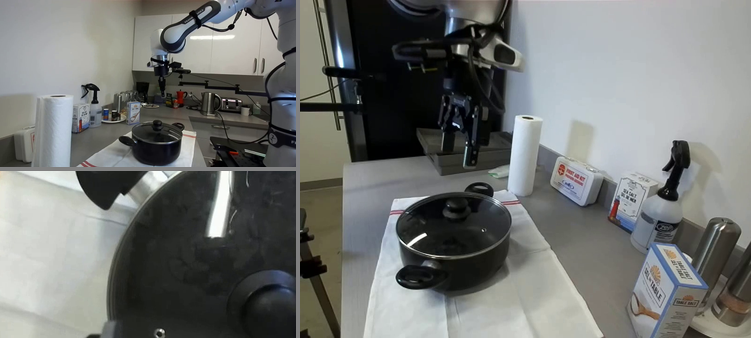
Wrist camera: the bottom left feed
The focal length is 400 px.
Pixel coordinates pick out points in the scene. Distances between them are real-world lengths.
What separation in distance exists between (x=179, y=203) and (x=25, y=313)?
9.14 inches

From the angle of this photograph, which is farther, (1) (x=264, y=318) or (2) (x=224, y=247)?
(2) (x=224, y=247)

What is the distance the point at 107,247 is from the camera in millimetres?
446

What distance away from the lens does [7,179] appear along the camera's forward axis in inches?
17.73

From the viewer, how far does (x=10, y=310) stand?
1.507 ft

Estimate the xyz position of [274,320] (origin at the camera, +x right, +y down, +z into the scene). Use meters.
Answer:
(0.095, 0.049, 0.294)

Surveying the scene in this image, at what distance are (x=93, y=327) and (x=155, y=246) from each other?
0.157 meters

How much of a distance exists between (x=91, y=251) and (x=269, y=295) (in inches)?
8.59

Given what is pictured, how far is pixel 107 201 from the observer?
354 millimetres

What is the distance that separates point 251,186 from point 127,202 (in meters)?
0.152

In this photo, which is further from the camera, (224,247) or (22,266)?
(22,266)

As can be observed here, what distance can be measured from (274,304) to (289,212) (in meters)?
0.079

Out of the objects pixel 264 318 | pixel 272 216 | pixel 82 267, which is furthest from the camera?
pixel 82 267

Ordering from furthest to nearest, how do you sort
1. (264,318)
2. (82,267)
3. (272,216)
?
(82,267) → (272,216) → (264,318)

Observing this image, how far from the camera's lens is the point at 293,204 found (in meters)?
0.323

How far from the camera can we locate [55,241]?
1.476ft

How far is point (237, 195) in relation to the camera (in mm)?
332

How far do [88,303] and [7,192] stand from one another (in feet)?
0.498

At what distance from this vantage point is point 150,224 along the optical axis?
1.134 feet

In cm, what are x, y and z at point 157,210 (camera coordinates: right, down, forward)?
(0.8, -3.7, 34.5)

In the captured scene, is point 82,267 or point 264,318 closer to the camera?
point 264,318

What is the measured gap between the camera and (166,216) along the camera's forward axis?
1.127 feet

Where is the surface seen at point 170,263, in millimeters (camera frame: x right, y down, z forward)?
(20, 9, 344)
